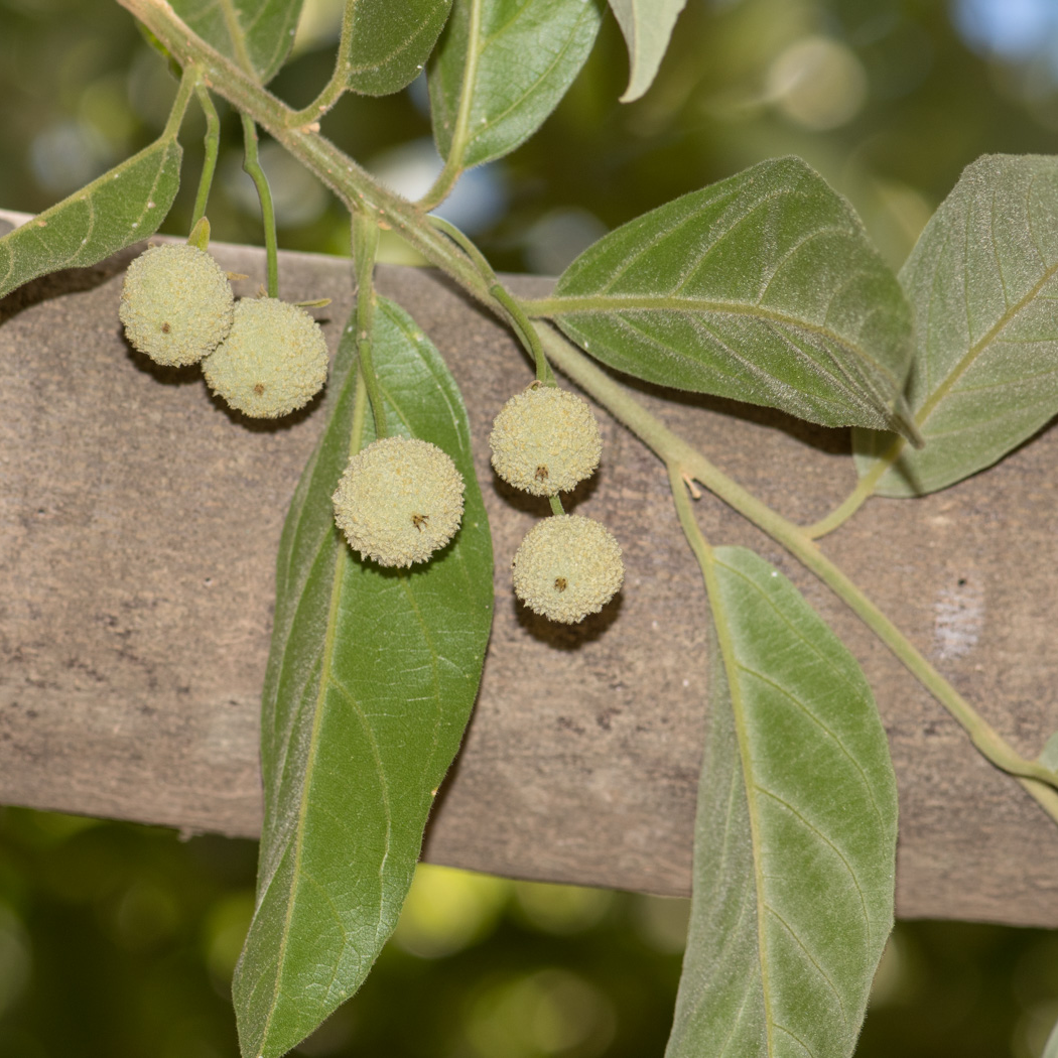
Prompt: How far is the green stem located at [368, 309] located from the branching stem located at [262, 201]?
Response: Estimated: 17 millimeters.

Prompt: How far is the pale yellow-green fruit located at [399, 501] located from point [594, 584]?
Response: Estimated: 24 millimeters.

Prompt: How far is point [1013, 819] located from point [199, 655]?
Response: Estimated: 109 millimeters.

Prompt: distance camera the green stem located at [368, 309]
Response: 207 millimeters from the camera.

Prompt: Give me the depth of the pale yellow-green fruit located at [399, 501].
Response: It's roughly 189 millimeters from the lens.

